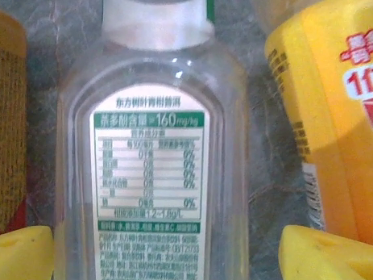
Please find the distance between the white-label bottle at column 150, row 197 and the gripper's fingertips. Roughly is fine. 19 millimetres
